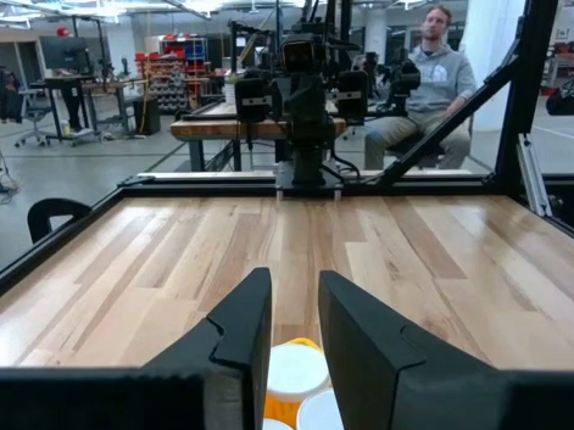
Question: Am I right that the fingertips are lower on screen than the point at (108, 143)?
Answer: Yes.

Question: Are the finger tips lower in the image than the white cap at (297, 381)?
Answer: No.

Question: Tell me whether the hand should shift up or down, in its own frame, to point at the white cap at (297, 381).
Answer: It's down in the gripper's frame.

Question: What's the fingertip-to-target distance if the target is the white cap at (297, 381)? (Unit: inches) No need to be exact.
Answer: Something like 6 inches.

